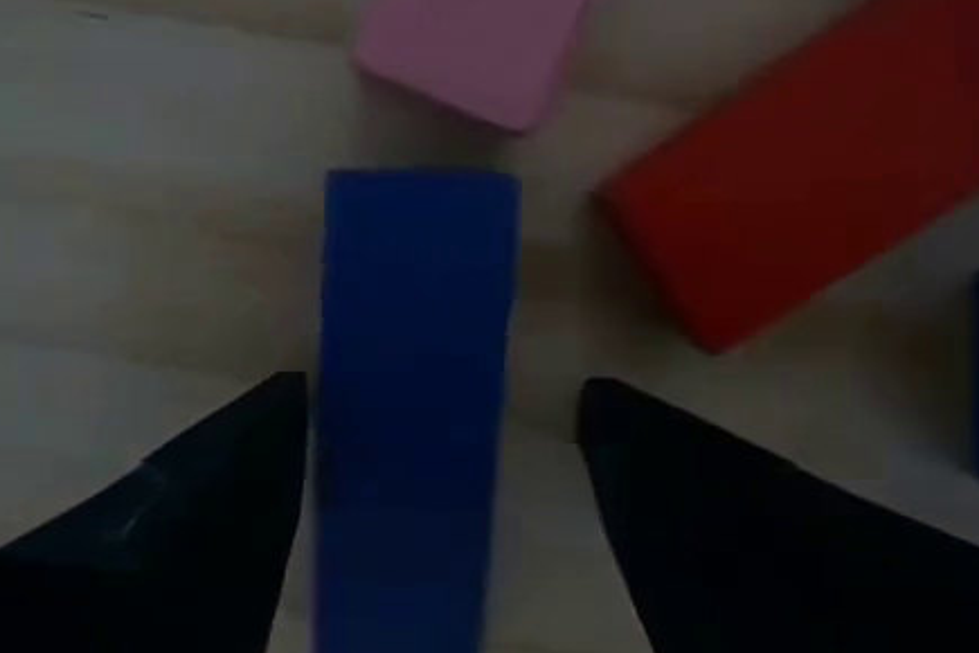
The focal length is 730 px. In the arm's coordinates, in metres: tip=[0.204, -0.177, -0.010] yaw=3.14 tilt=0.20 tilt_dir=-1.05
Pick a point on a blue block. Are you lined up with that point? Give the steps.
Blue block: pixel (419, 251)
Going straight down, the gripper lands at: (457, 403)
Gap right in the picture ≈ -0.005 m
Gap up in the picture ≈ 0.025 m
Picture right, in the arm's axes = (cos(yaw), sin(yaw)) = (cos(3.14), sin(3.14)) = (-1.000, 0.002)
Picture up, in the arm's axes = (-sin(yaw), cos(yaw)) = (-0.002, -1.000)
Move = gap right × picture right + gap up × picture up = -0.005 × (-1.000, 0.002) + 0.025 × (-0.002, -1.000) = (0.005, -0.025) m
Target = tip + move = (0.204, -0.177) + (0.005, -0.025) = (0.209, -0.202) m
Length of the move = √(0.005² + (-0.025)²) = 0.025 m
Lined up (within 0.02 m)? 0.025 ≥ 0.02, so no
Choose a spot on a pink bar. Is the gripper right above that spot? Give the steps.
Pink bar: pixel (471, 23)
Going straight down, the gripper lands at: (457, 403)
Gap right in the picture ≈ 0.001 m
Gap up in the picture ≈ 0.053 m
Picture right, in the arm's axes = (cos(yaw), sin(yaw)) = (cos(3.14), sin(3.14)) = (-1.000, 0.002)
Picture up, in the arm's axes = (-sin(yaw), cos(yaw)) = (-0.002, -1.000)
Move = gap right × picture right + gap up × picture up = 0.001 × (-1.000, 0.002) + 0.053 × (-0.002, -1.000) = (-0.001, -0.053) m
Target = tip + move = (0.204, -0.177) + (-0.001, -0.053) = (0.203, -0.230) m
Length of the move = √((-0.001)² + (-0.053)²) = 0.053 m
Lined up (within 0.02 m)? 0.053 ≥ 0.02, so no
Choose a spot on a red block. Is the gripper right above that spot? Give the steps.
Red block: pixel (941, 88)
Going straight down, the gripper lands at: (457, 403)
Gap right in the picture ≈ 0.058 m
Gap up in the picture ≈ 0.045 m
Picture right, in the arm's axes = (cos(yaw), sin(yaw)) = (cos(3.14), sin(3.14)) = (-1.000, 0.002)
Picture up, in the arm's axes = (-sin(yaw), cos(yaw)) = (-0.002, -1.000)
Move = gap right × picture right + gap up × picture up = 0.058 × (-1.000, 0.002) + 0.045 × (-0.002, -1.000) = (-0.058, -0.045) m
Target = tip + move = (0.204, -0.177) + (-0.058, -0.045) = (0.146, -0.222) m
Length of the move = √((-0.058)² + (-0.045)²) = 0.073 m
Lined up (within 0.02 m)? 0.073 ≥ 0.02, so no
